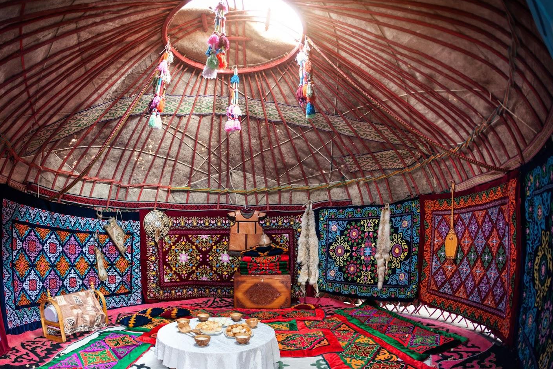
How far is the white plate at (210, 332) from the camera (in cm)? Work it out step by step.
Opposite edges: (200, 331), (223, 331)
Real size ≈ 20.4 cm
Size in the image = 223 − 200 = 23 px
Focal length ≈ 400 px
Depth = focal length × real size / size in the image = 400 × 20.4 / 23 = 354.8 cm
